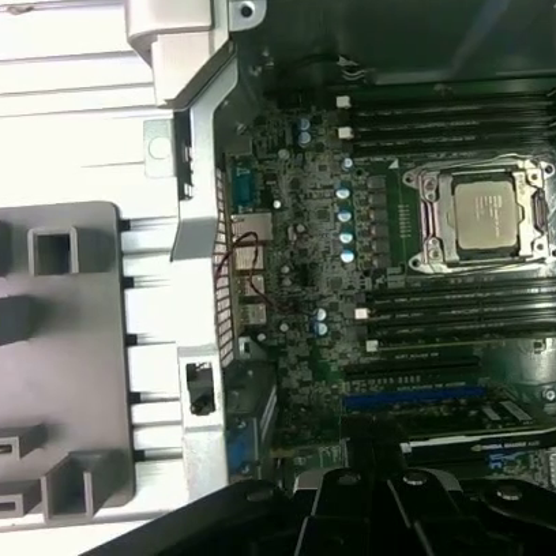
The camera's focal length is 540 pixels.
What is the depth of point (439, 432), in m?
0.288
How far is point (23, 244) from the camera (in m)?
0.366
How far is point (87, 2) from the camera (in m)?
0.379
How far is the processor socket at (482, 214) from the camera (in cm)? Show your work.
True size ≈ 8.3 cm
Opposite edges: (421, 220), (546, 209)
Apparent size = √((546 - 421)² + (220 - 209)²) = 125 px
Distance from the camera = focal length × true size / apparent size = 540 × 8.3 / 125 = 35.9 cm
